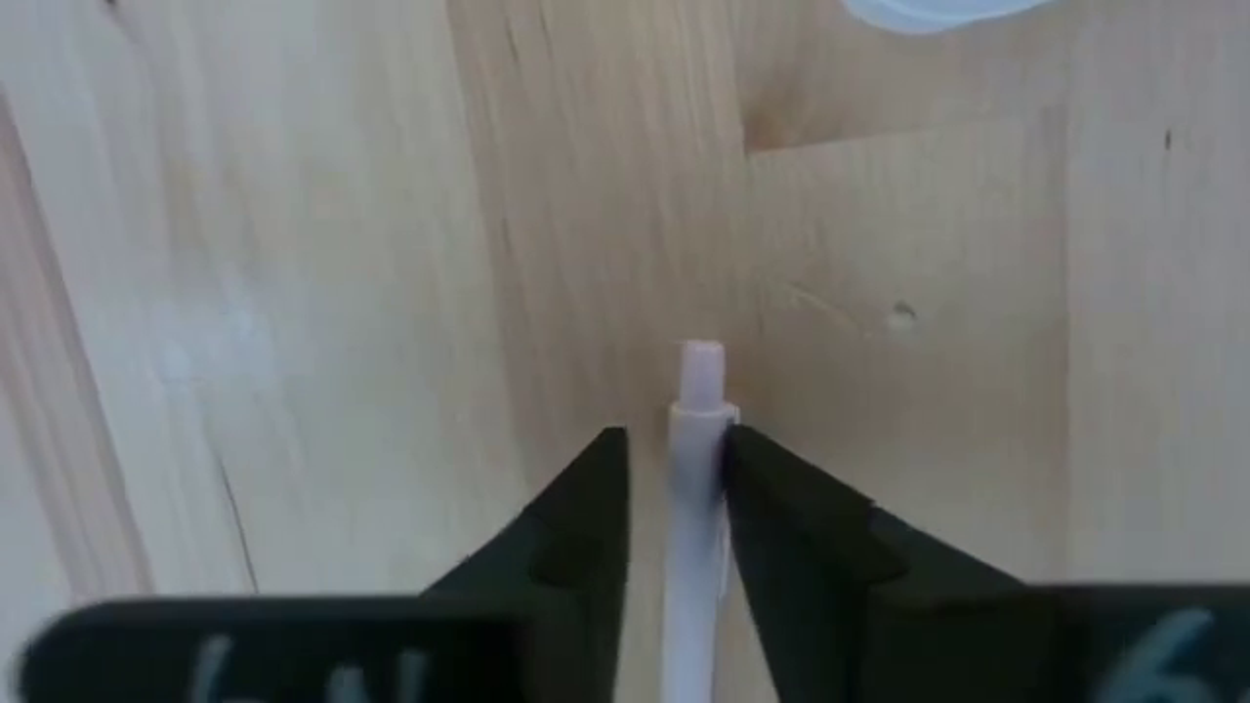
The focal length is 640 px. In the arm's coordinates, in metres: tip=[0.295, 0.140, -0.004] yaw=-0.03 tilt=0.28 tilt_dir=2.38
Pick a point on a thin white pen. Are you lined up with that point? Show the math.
Thin white pen: at (698, 454)
Spot straight below the gripper: (683, 458)
Error right in the image ≈ 0.003 m
Error up in the image ≈ 0.002 m
Image right, in the arm's axes = (cos(yaw), sin(yaw)) = (cos(-0.03), sin(-0.03)) = (1.000, -0.030)
Image up, in the arm's axes = (-sin(yaw), cos(yaw)) = (0.030, 1.000)
Move = error right * image right + error up * image up = 0.003 * (1.000, -0.030) + 0.002 * (0.030, 1.000) = (0.003, 0.002) m
Target = tip + move = (0.295, 0.140) + (0.003, 0.002) = (0.298, 0.142) m
Length of the move = sqrt(0.003^2 + 0.002^2) = 0.004 m
Lined up (within 0.02 m)? 0.004 < 0.02, so yes
